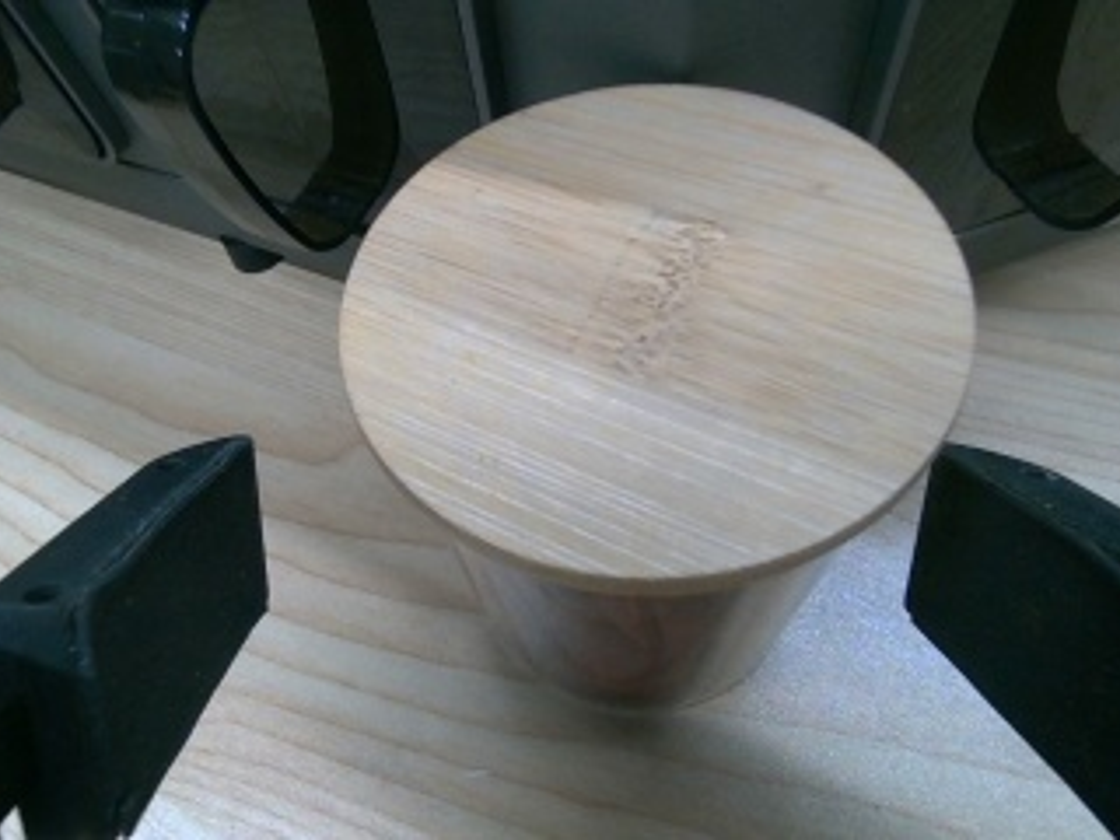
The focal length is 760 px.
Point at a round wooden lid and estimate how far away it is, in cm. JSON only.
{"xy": [656, 334], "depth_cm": 7.9}
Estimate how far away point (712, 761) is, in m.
0.136
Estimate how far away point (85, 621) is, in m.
0.061
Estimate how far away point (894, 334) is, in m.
0.076
